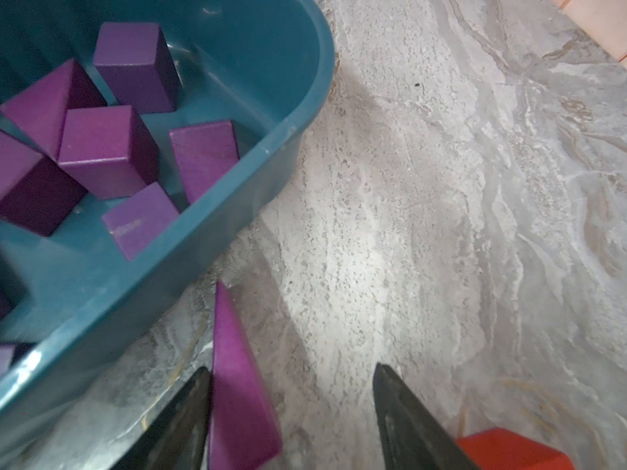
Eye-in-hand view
From where the picture was taken, the marble table at pixel (464, 204) is about 0.159 meters away.
Between the red cube at pixel (506, 451) and the storage bin at pixel (293, 122), the one that lies farther from the camera is the red cube.
Comparing the surface at (442, 199) and the surface at (26, 451), the smaller distance from the camera belongs to the surface at (26, 451).
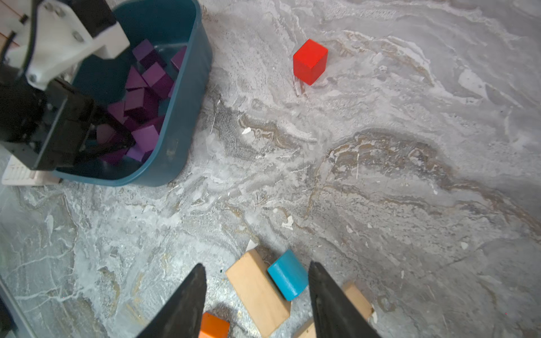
From where the picture was taken, the surface at (378, 316) is about 0.169 meters away.
Between the blue block at pixel (288, 276) and the storage bin at pixel (190, 111), the one that lies farther from the camera is the storage bin.
Comparing the surface at (408, 10) and the surface at (410, 188), the smaller distance from the camera belongs to the surface at (410, 188).
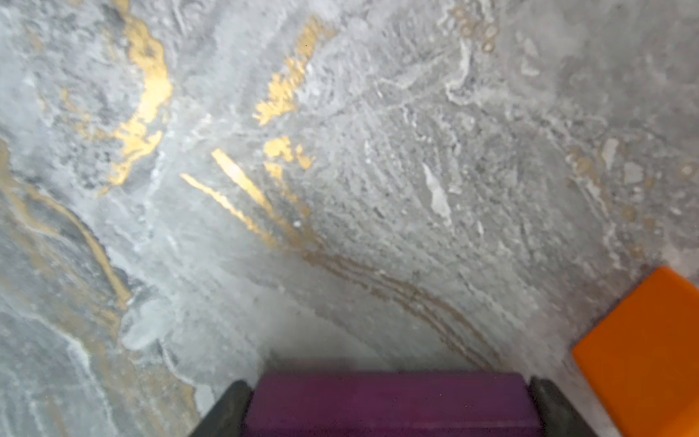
From where the picture was taken, the surface at (391, 367) is about 0.106 meters away.
Comparing the surface at (539, 83) and the surface at (112, 279), the smaller distance from the camera belongs to the surface at (539, 83).
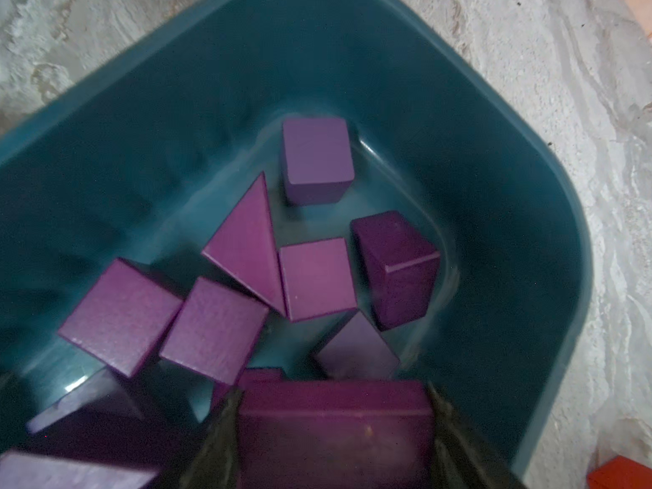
From where the picture was taken, the bin at pixel (168, 123) is about 0.108 meters away.
Comparing the surface at (21, 158) and the surface at (337, 143), the smaller distance from the camera belongs to the surface at (21, 158).
